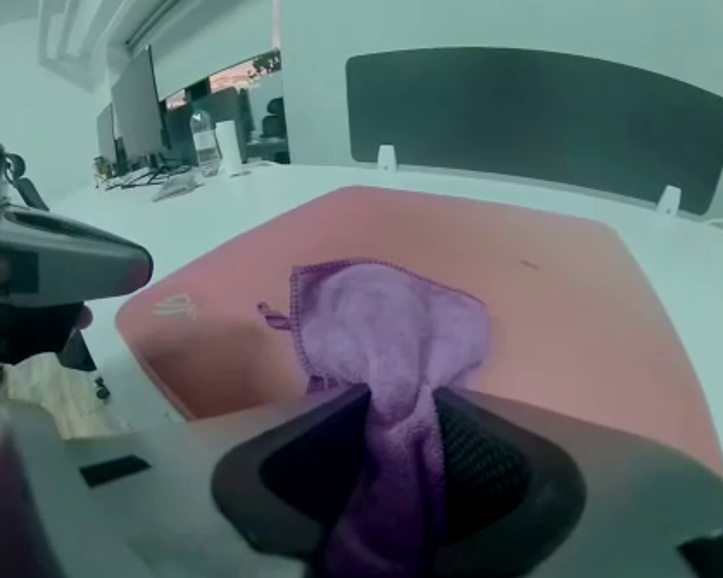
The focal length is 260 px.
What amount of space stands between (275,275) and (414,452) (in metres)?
0.185

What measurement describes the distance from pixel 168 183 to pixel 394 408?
747 millimetres

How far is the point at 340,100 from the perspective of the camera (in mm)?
758

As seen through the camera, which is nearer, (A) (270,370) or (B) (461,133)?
(A) (270,370)

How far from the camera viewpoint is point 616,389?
0.104 metres

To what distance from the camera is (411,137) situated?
1.549ft

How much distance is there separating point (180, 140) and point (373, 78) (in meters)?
0.879

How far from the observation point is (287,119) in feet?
2.980

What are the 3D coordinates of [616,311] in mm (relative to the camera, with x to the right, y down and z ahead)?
(194, 24, 145)

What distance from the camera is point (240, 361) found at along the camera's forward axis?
0.526ft

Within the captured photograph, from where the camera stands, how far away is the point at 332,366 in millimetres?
129

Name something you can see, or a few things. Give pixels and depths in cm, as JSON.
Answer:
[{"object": "cloth", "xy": [382, 339], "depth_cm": 11.9}]

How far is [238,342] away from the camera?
173mm

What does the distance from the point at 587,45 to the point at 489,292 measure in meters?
0.747

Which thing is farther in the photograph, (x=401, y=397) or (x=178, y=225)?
(x=178, y=225)

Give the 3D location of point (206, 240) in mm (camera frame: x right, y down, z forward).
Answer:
(-206, -58, 323)

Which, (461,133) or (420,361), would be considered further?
(461,133)

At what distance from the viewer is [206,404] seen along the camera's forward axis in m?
0.138
